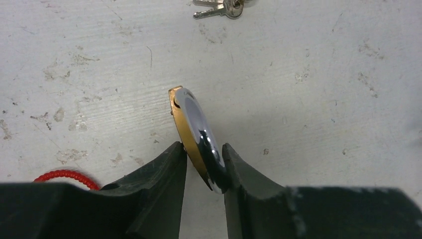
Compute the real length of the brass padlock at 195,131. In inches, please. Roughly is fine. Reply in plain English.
close to 3 in
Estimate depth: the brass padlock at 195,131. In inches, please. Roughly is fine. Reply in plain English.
Approximately 5 in.
